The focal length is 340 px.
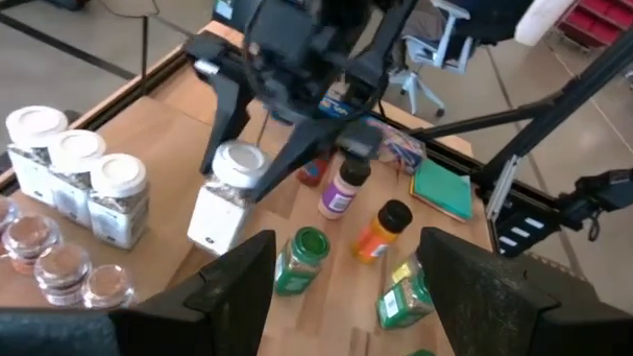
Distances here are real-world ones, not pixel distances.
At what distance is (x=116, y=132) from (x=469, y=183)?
711 mm

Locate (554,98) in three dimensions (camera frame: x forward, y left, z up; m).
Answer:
(0.662, -0.466, 0.155)

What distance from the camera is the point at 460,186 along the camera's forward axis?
0.759m

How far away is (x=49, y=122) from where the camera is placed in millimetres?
314

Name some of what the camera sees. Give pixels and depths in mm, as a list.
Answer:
- white-capped spice jar [225,196]: 272 mm

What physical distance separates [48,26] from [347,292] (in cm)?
239.8

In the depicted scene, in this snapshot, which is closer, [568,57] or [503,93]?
[503,93]

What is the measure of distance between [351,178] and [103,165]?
317 mm

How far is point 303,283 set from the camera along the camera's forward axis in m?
0.423

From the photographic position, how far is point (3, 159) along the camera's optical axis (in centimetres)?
74.3

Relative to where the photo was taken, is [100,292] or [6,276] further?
[6,276]

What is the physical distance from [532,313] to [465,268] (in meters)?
0.021

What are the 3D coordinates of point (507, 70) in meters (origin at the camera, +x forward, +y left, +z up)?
(4.292, -2.419, 1.361)

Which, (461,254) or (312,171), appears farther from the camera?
(312,171)

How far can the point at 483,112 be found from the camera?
10.420 ft

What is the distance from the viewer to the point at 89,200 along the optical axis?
320 mm

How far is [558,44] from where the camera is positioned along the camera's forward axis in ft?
17.821

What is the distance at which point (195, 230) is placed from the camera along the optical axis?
0.299 meters
